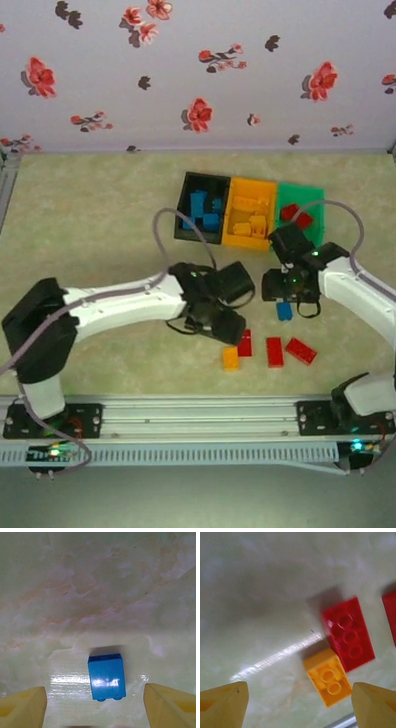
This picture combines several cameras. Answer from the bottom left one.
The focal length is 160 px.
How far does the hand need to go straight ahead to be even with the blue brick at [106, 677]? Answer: ~1.8 inches
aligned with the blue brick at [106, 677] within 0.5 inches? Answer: no
